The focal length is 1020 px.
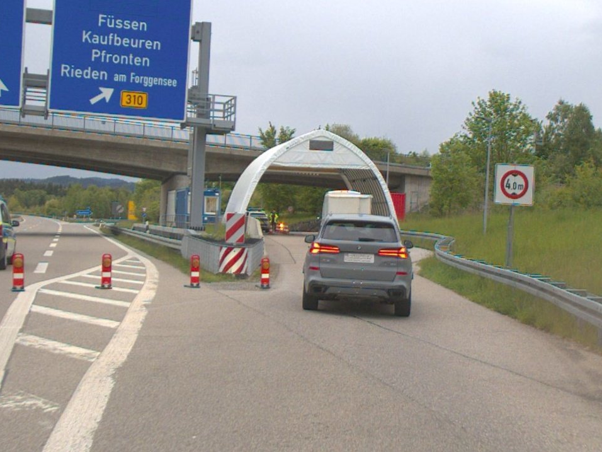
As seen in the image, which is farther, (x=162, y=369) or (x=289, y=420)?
(x=162, y=369)

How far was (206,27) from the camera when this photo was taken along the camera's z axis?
138 feet

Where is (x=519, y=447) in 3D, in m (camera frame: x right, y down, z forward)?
(1.55, 1.50, 7.26)

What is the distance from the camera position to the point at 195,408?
27.2ft

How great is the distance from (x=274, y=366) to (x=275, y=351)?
1282 millimetres

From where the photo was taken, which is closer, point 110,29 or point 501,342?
point 501,342

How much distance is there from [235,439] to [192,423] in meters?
0.66

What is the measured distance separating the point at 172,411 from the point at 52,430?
44.5 inches

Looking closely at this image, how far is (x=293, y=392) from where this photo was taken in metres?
9.16

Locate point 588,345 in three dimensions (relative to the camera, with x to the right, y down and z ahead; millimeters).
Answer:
(4197, 1658, 14897)

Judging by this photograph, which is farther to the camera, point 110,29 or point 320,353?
point 110,29

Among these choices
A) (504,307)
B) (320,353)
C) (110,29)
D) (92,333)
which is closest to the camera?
(320,353)

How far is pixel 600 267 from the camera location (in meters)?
24.1

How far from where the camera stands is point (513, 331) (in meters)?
16.6

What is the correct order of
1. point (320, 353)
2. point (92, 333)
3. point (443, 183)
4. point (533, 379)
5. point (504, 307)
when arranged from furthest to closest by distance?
point (443, 183) > point (504, 307) > point (92, 333) > point (320, 353) > point (533, 379)

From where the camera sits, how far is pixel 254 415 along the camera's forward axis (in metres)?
8.02

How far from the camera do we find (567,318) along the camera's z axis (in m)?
17.5

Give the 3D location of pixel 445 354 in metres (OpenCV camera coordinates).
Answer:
(1.81, 1.54, 12.78)

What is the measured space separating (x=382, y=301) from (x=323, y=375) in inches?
297

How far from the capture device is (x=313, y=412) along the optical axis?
8.16m

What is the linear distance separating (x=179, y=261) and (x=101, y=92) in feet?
30.7

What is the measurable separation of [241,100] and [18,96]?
8706 mm

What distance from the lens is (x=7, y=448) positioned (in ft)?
22.2
